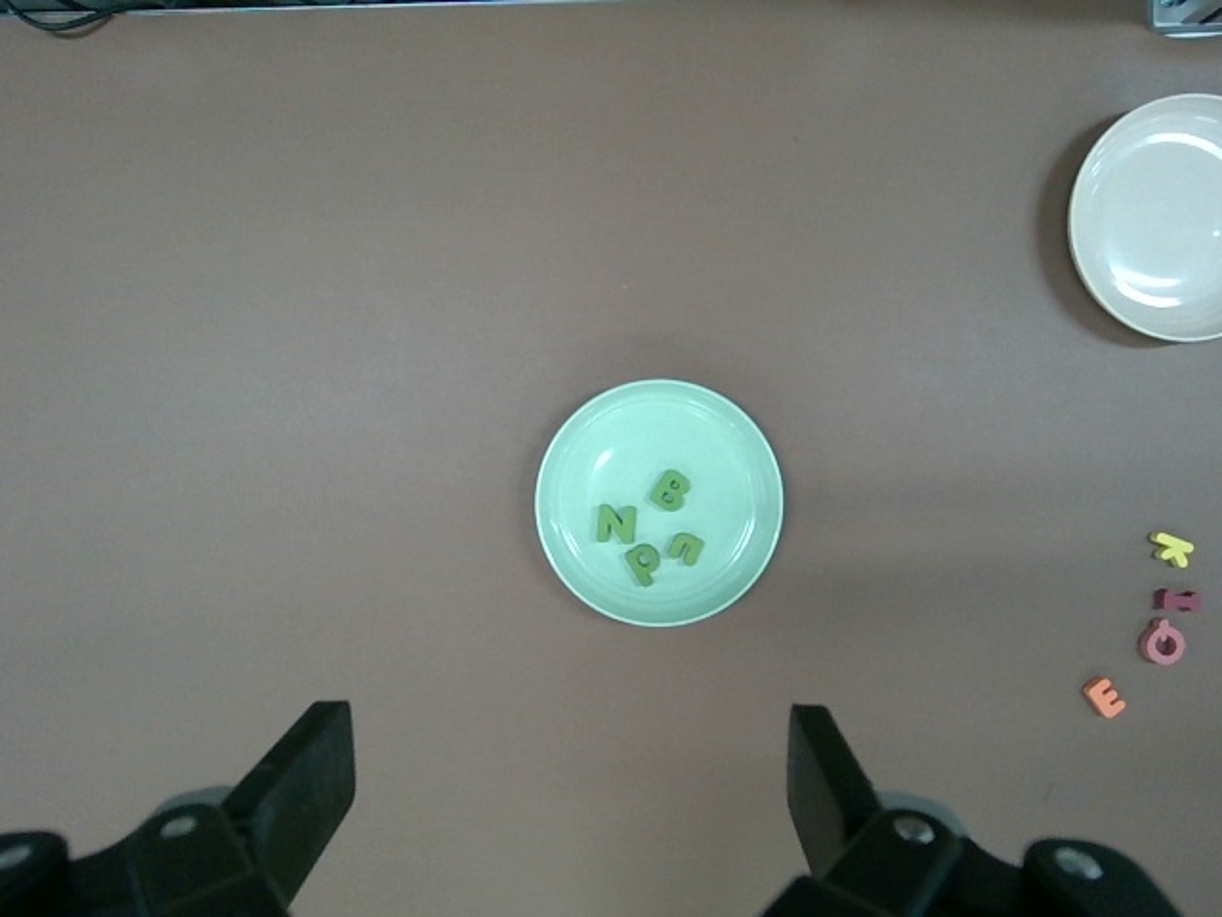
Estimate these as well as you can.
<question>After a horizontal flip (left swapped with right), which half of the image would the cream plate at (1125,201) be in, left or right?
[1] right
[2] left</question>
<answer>2</answer>
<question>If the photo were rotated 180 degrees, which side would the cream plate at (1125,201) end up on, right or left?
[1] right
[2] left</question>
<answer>2</answer>
